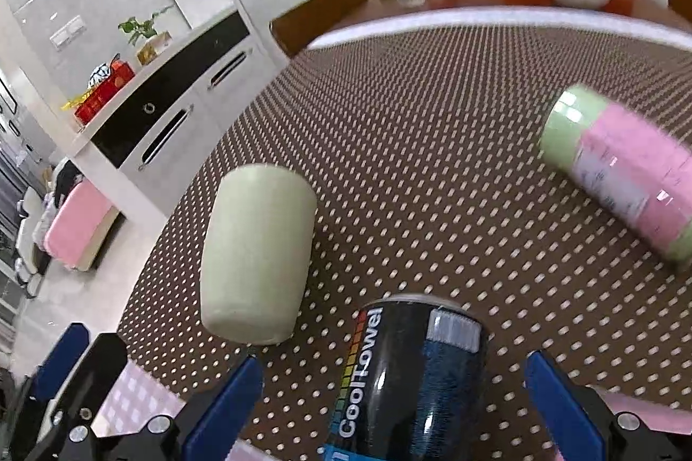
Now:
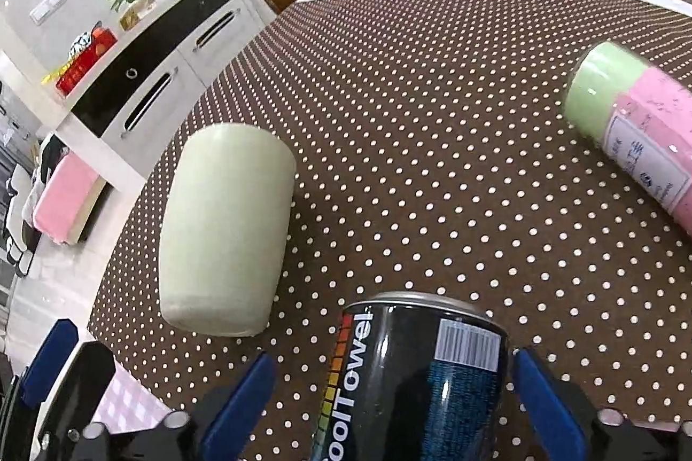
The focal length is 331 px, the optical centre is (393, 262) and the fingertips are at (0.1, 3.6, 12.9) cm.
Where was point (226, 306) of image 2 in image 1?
[261, 314]
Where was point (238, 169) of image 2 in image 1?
[269, 203]
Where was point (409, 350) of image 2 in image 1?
[408, 334]
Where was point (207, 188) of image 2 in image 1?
[245, 216]
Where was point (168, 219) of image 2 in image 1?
[210, 241]
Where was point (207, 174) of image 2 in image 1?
[244, 207]
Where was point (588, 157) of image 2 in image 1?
[564, 187]
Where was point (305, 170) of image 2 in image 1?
[323, 207]
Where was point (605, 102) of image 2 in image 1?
[572, 139]
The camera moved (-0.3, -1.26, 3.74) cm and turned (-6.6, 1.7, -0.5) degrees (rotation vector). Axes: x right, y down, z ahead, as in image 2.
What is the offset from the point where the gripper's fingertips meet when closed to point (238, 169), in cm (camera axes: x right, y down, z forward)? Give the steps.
Match in image 1: (269, 203)
Lens distortion: too large to triangulate
Depth by eye ≈ 15.4 cm
Right of the camera ≈ -8.1 cm
Down from the camera ≈ -4.8 cm
From the fingertips = (right, down, depth) − fingertips = (-8.1, -4.8, 15.4) − (0.1, 3.6, 12.9) = (-8.2, -8.4, 2.5) cm
Would the fingertips close on that exact spot? no
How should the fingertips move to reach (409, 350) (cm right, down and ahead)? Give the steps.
Match in image 1: (408, 334)
Lens distortion: small
Without the rotation = (408, 334) rotated by (6.6, -1.7, 0.5) degrees = (398, 295)
Disparity in y = 295 − 350 = -55 px
Pixels from centre = 295 − 262 = 33 px
Depth = (focal length × move down − pixels from centre × move ahead) ÷ disparity = (331 × (-1.26) − 33 × 3.74) ÷ (-55) = (-417.06 − 123.42) ÷ (-55) = -540.48 ÷ (-55) = 9.8 cm
Right of the camera = (x − centre x) × depth ÷ focal length = (409 − 393) × 9.8 ÷ 331 = 0.5 cm
Down from the camera = (y − centre y) × depth ÷ focal length = (350 − 262) × 9.8 ÷ 331 = 2.6 cm
From the fingertips = (right, down, depth) − fingertips = (0.5, 2.6, 9.8) − (0.1, 3.6, 12.9) = (0.4, -1.0, -3.1) cm
Would the fingertips close on that exact spot? maybe
